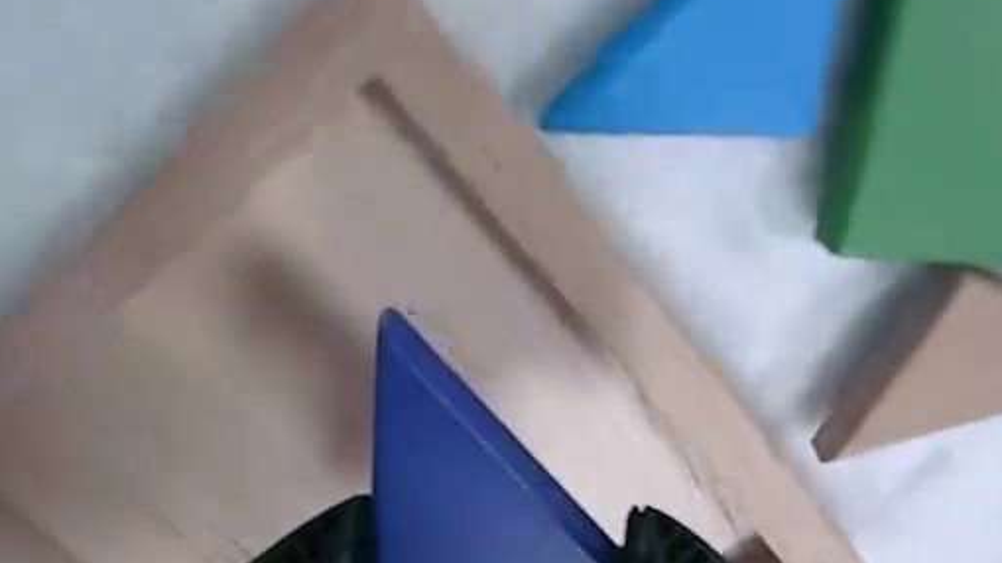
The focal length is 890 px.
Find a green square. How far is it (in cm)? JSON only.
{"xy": [961, 115], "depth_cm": 11.4}
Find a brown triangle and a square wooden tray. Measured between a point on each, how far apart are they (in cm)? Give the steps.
Brown triangle: at (951, 373), depth ≈ 13.3 cm
Square wooden tray: at (186, 373), depth ≈ 14.8 cm
Gap across the image ≈ 11.8 cm
Depth gap = 14.8 − 13.3 = 1.5 cm
Distance = √(gap across the image² + depth gap²) = √(11.8² + 1.5²) = 11.9 cm
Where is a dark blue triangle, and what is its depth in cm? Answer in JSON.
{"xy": [443, 491], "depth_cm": 11.7}
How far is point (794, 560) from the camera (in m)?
0.15
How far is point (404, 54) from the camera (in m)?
0.12
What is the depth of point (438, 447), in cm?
11.5
